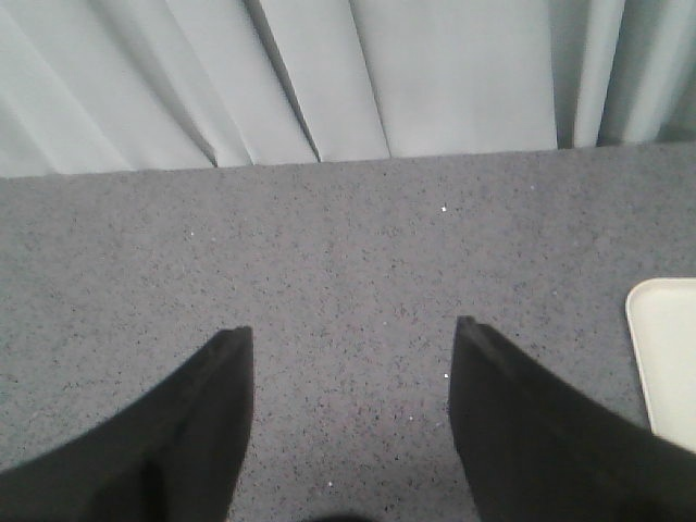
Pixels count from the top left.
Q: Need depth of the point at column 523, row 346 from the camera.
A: around 0.479 m
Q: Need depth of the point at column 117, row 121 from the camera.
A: around 0.643 m
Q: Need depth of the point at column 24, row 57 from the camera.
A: around 0.581 m
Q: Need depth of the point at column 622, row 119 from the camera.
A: around 0.601 m
